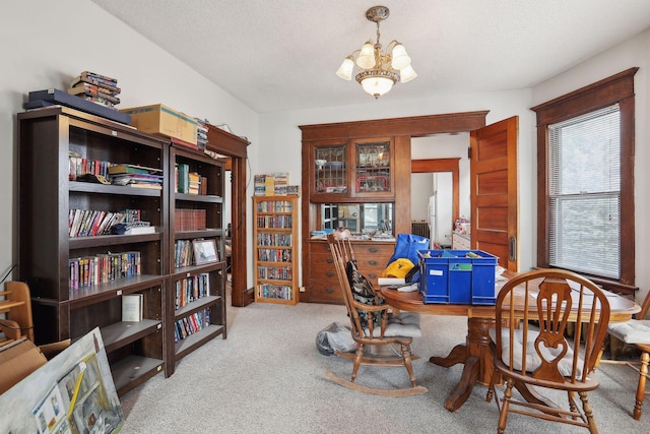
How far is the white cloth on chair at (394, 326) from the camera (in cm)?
214.7
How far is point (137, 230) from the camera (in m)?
2.12
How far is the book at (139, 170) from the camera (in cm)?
208.4
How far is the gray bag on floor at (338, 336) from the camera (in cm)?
265.6
